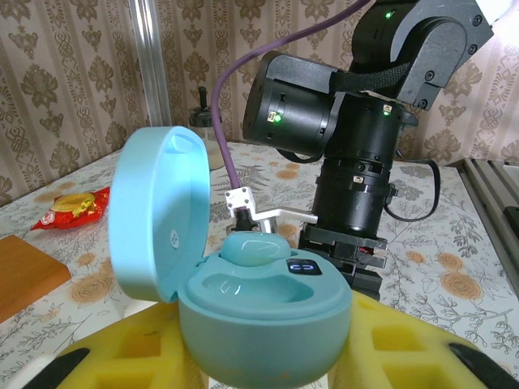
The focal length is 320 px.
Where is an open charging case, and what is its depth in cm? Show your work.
Location: (259, 304)
Edges: (115, 171), (325, 372)
Apparent span = √((325 - 115)² + (372 - 171)²) = 291 px
Actual span ≈ 5.5 cm
Distance from the camera = focal length × actual span / apparent span = 320 × 5.5 / 291 = 6.0 cm
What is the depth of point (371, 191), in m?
0.238
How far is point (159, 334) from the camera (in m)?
0.065
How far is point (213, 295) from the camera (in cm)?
6.2
